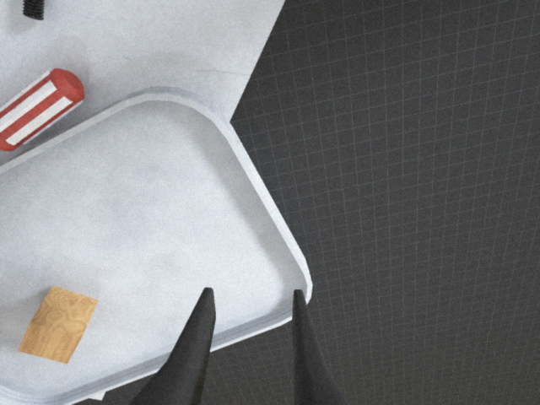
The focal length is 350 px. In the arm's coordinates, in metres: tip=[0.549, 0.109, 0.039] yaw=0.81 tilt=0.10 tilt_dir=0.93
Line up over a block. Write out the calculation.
Block: at (58, 325)
Where the gripper would land: (247, 180)
Gap right in the image ~ -0.121 m
Gap up in the image ~ -0.083 m
Image right, in the arm's axes = (cos(yaw), sin(yaw)) = (cos(0.81), sin(0.81)) = (0.689, 0.724)
Image up, in the arm's axes = (-sin(yaw), cos(yaw)) = (-0.724, 0.689)
Move = gap right * image right + gap up * image up = -0.121 * (0.689, 0.724) + (-0.083) * (-0.724, 0.689) = (-0.023, -0.145) m
Target = tip + move = (0.549, 0.109) + (-0.023, -0.145) = (0.526, -0.036) m
Distance to move = sqrt((-0.023)**2 + (-0.145)**2) = 0.147 m
Lined up to begin with (within 0.02 m)? 0.147 >= 0.02, so no
